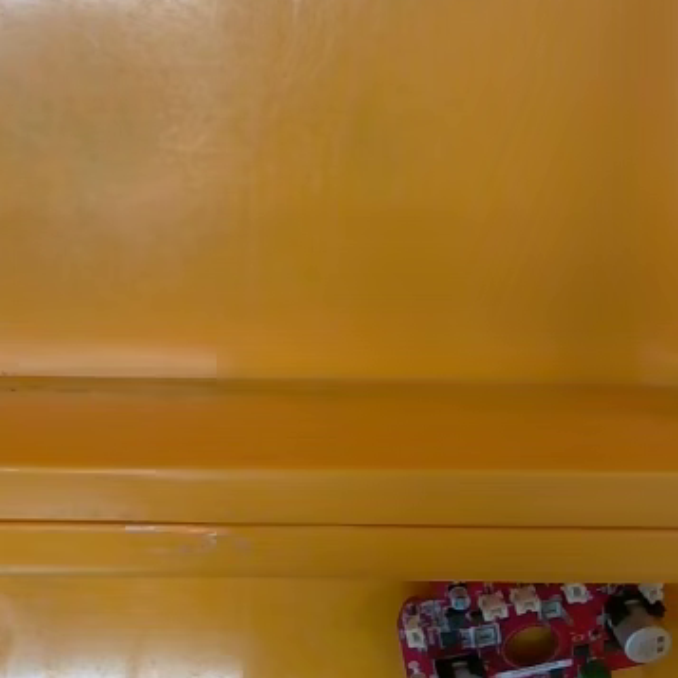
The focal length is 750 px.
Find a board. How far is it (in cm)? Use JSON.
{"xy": [525, 652], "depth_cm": 26.7}
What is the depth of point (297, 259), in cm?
23.0
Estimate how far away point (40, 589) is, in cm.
26.4
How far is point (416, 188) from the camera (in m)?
0.223
